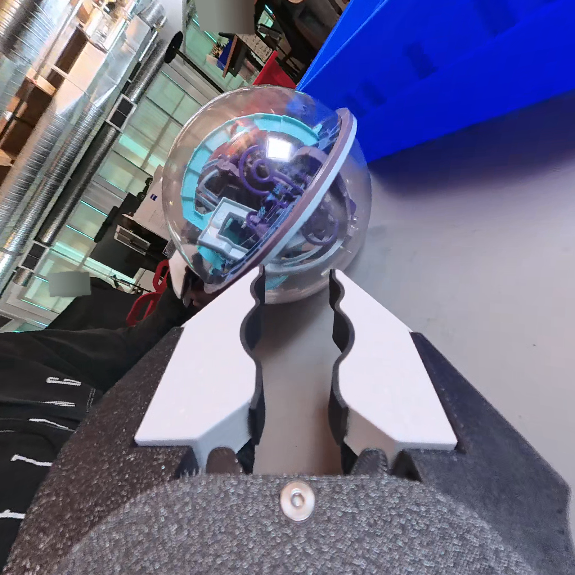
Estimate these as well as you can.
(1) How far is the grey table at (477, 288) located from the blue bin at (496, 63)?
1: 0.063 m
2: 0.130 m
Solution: 2
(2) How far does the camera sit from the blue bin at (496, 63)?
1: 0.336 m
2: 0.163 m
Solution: 2
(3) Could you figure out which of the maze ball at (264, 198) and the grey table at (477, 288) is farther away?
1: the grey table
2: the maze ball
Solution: 2
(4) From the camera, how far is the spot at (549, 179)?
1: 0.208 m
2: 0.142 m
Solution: 2
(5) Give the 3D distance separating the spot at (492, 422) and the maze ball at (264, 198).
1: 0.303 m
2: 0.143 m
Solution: 2
